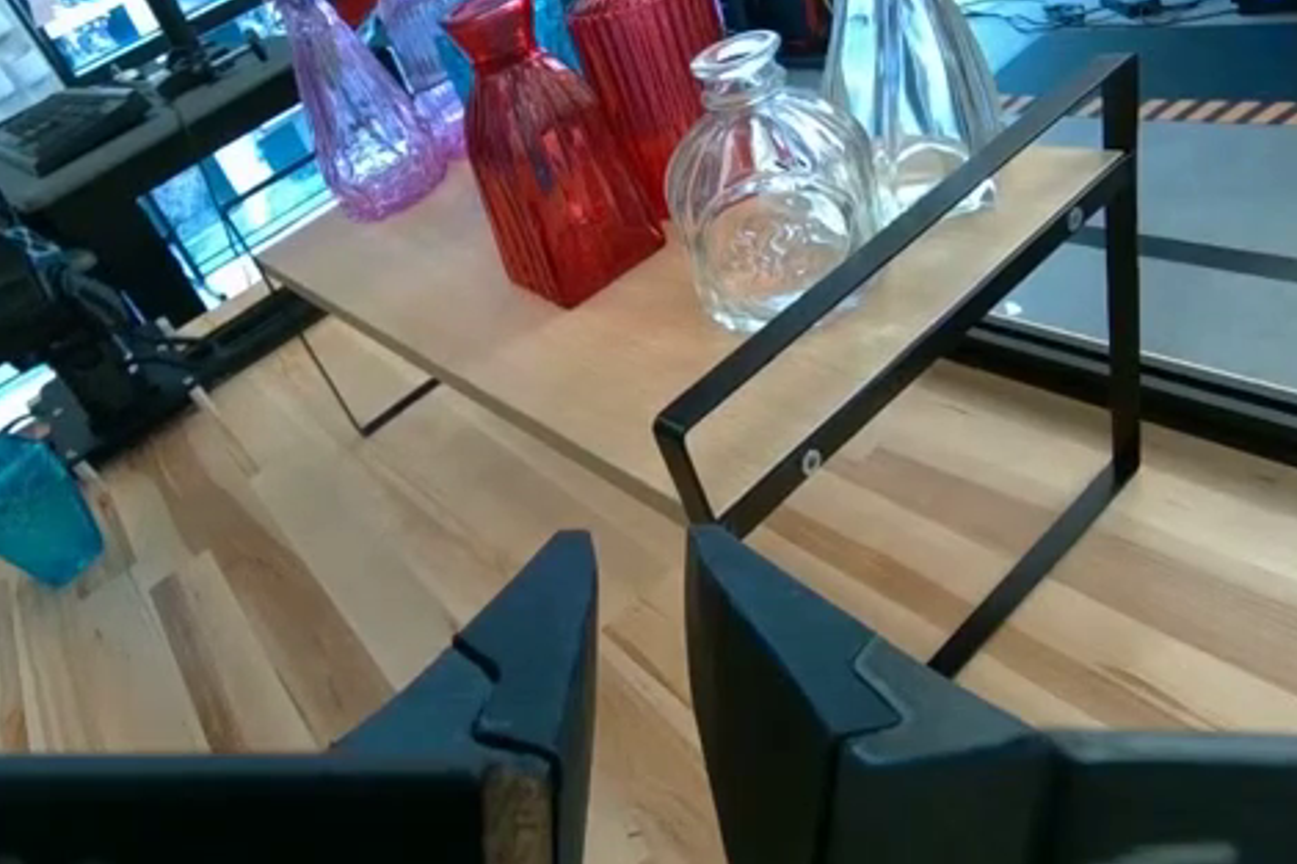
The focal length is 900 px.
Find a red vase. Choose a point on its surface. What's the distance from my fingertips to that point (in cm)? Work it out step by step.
Where the fingertips would meet: pixel (638, 565), depth ≈ 10.9 cm
Red vase: pixel (569, 213), depth ≈ 33.6 cm
Forward = object depth − fingertip depth = 33.6 − 10.9 = 22.7 cm
Right of the fingertips ≈ -0.4 cm
Down from the fingertips ≈ -9.3 cm
Total distance = √(forward² + right² + down²) = √(22.7² + (-0.4)² + (-9.3)²) = 24.5 cm
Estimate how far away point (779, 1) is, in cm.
313.2
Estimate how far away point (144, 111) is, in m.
1.134
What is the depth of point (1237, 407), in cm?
36.3
